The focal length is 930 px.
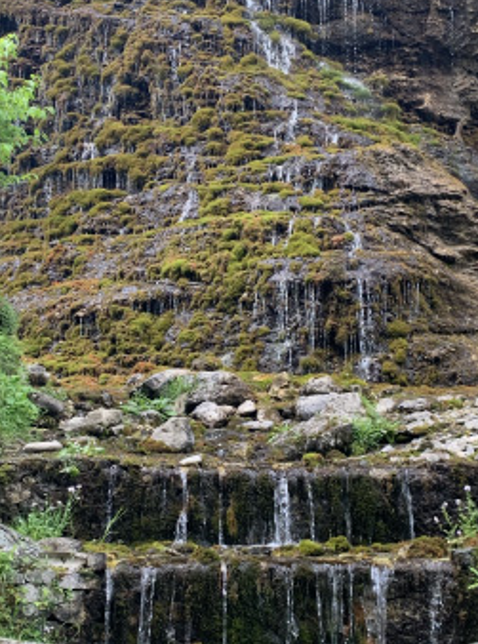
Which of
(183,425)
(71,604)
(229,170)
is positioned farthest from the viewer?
(229,170)

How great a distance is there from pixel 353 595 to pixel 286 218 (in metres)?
9.84

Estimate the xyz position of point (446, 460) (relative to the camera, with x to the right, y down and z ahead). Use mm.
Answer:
(1879, 1247, 8411)

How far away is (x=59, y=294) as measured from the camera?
16677 mm

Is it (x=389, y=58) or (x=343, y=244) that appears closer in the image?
(x=343, y=244)

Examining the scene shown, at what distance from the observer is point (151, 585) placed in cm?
717

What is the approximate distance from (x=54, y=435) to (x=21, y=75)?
1645 cm

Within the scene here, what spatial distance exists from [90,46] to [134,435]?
1590 cm

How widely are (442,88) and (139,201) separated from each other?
9160 millimetres

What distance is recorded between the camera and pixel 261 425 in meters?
10.5

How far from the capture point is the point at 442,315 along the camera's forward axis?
48.1 feet

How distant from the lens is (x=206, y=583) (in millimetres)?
7218

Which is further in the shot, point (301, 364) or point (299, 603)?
point (301, 364)

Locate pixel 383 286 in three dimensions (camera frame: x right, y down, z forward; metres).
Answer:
(2.27, -0.55, 14.55)

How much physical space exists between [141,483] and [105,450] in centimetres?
92

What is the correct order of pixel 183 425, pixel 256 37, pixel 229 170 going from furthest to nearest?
pixel 256 37
pixel 229 170
pixel 183 425

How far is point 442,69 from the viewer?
23817 millimetres

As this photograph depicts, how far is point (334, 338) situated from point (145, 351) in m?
2.97

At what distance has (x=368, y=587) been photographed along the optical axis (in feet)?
23.4

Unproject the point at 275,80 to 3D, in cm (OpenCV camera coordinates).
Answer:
(84, -558, 2149)

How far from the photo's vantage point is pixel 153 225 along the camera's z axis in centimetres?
1819

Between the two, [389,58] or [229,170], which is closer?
[229,170]

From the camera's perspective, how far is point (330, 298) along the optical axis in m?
14.5
